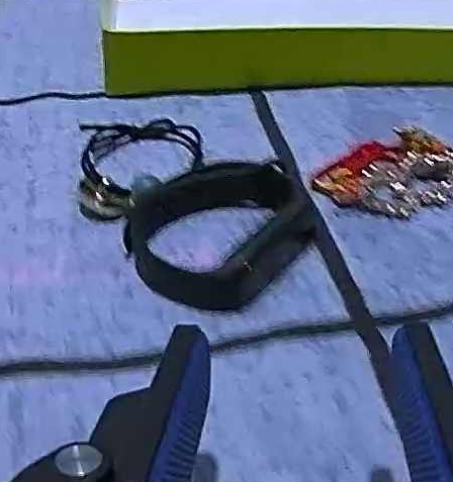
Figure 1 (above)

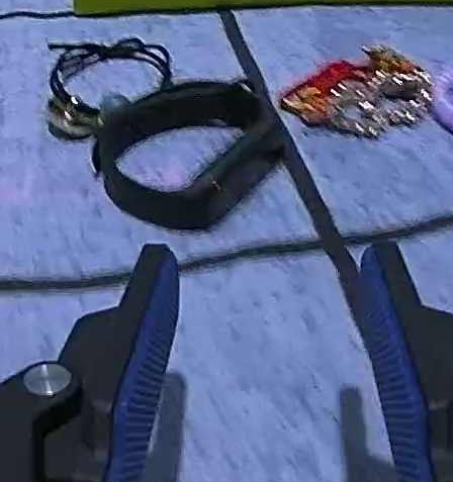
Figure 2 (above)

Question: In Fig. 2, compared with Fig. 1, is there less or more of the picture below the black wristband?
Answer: more

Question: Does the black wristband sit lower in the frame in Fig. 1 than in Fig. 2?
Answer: yes

